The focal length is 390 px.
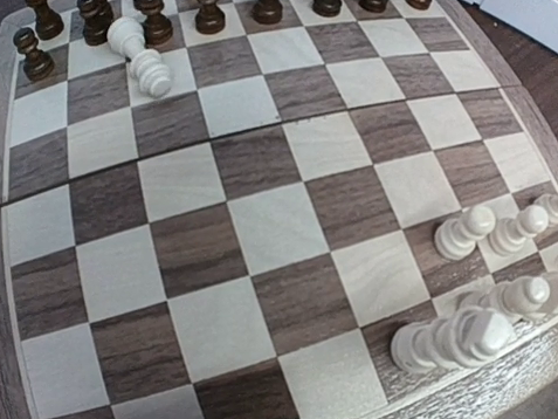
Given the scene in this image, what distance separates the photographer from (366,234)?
146 millimetres

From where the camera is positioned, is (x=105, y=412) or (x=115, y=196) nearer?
(x=105, y=412)

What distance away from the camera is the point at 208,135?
0.523 feet

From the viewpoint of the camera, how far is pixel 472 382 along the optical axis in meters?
0.12

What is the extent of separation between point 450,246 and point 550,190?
76 millimetres

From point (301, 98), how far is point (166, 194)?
72 millimetres

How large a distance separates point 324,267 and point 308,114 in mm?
68

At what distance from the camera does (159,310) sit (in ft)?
0.43

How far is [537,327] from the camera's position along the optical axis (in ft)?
0.44

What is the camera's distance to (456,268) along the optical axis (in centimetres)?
14.3

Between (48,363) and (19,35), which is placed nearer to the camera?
(48,363)

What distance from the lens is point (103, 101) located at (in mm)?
165

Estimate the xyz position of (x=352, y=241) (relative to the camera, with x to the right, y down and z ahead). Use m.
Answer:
(0.027, 0.012, 0.145)

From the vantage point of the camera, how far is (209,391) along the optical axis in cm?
12.0

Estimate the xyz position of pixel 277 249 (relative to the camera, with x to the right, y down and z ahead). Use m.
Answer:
(0.000, 0.015, 0.142)

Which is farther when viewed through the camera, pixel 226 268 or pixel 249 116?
pixel 249 116

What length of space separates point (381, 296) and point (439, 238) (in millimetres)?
33

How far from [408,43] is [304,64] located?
62 mm

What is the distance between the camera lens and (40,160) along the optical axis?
15.1 centimetres

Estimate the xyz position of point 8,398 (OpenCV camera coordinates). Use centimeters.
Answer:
(-10.2, 6.7, 11.2)

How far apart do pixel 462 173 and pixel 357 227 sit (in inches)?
2.27
